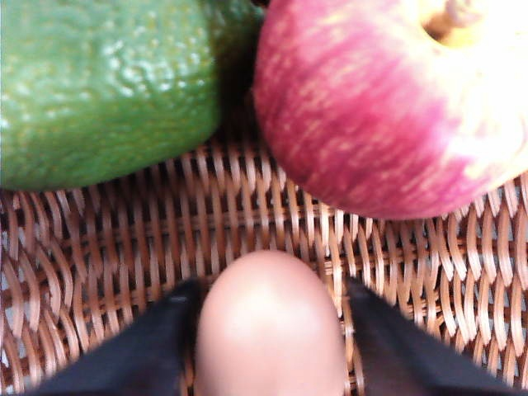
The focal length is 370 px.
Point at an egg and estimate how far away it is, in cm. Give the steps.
Pixel: (270, 336)
Opposite edges: (198, 323), (338, 323)
Apparent size = 338 - 198 = 140 px
Actual size ≈ 3.9 cm
Depth = focal length · actual size / apparent size = 370 · 3.9 / 140 = 10.3 cm
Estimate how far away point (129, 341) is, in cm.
8.4
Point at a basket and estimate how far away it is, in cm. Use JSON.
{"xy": [94, 252], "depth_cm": 12.6}
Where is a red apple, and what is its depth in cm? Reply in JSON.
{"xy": [393, 121], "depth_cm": 6.2}
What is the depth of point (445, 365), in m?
0.075
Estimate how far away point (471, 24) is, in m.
0.063
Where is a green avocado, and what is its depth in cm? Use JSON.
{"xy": [116, 86], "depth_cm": 7.7}
